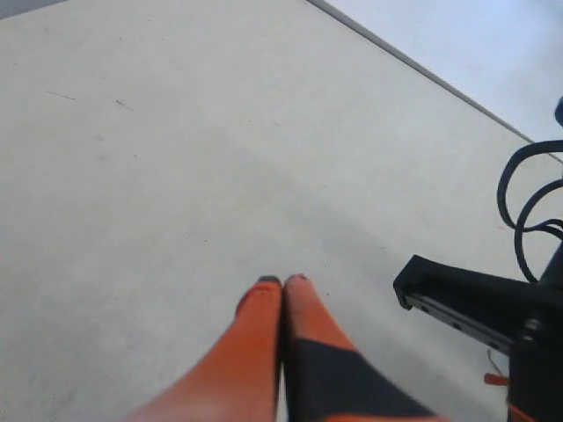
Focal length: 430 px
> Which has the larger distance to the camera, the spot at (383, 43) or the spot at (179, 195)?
Probably the spot at (383, 43).
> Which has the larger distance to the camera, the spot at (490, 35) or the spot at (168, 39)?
Probably the spot at (490, 35).
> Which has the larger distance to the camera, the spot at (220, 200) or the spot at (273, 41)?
Probably the spot at (273, 41).
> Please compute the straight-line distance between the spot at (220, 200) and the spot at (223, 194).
Looks like 9 millimeters.
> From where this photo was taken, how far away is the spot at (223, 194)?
It's about 423 millimeters away.
